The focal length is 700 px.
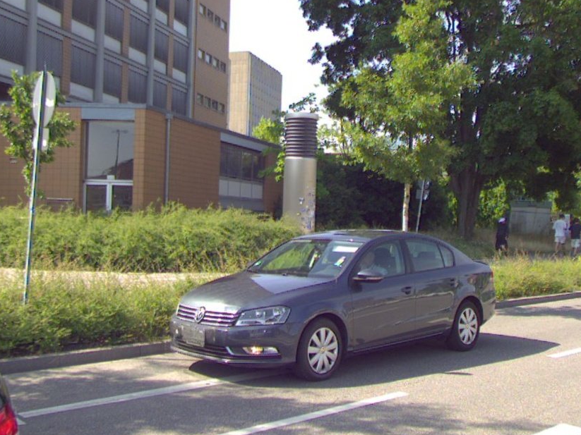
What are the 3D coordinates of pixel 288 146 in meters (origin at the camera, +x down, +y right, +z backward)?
(-1.96, -0.08, -20.26)

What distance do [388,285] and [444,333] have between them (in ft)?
4.23

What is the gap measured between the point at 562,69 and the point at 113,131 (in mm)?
20810

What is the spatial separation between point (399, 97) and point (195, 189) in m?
16.1

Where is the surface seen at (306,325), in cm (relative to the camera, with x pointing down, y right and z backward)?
(100, 14, -672)

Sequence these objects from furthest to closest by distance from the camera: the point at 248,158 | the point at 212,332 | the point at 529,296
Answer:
the point at 248,158 → the point at 529,296 → the point at 212,332

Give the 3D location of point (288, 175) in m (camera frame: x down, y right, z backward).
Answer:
(-1.16, -0.08, -20.04)

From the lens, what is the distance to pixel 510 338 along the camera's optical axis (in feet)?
32.4

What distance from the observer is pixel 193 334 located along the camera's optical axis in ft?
22.6

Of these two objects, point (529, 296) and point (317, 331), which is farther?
point (529, 296)

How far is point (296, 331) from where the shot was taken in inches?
260

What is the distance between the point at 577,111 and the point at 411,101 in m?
20.3

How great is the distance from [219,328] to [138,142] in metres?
18.8

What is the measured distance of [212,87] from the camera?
6057 centimetres

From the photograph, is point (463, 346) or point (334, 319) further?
point (463, 346)

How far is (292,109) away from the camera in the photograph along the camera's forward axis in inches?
963

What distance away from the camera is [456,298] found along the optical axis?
8617 mm

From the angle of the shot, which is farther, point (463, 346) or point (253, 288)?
point (463, 346)

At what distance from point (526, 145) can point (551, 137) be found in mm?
4337

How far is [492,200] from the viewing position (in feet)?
231

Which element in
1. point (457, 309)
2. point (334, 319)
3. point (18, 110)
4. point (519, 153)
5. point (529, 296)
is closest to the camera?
point (334, 319)

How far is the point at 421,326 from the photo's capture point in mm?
8082

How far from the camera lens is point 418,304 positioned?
26.2 feet
